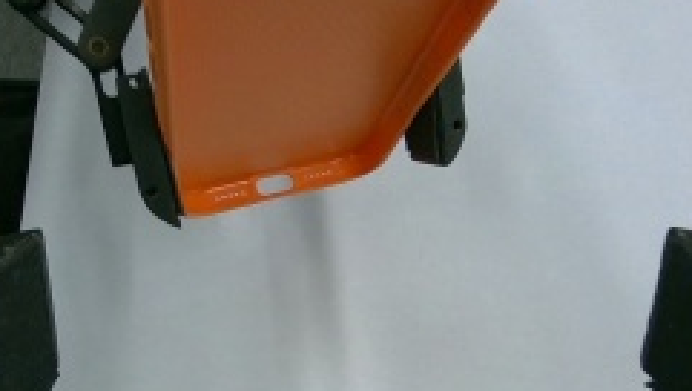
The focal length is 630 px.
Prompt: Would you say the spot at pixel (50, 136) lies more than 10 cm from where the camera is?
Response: yep

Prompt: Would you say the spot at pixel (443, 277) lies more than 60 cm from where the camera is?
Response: nope

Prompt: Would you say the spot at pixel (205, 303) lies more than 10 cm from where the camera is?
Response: yep

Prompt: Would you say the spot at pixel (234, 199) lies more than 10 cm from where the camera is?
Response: yep

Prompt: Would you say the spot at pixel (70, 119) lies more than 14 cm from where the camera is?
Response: yep

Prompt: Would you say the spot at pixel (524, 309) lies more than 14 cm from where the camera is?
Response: yep

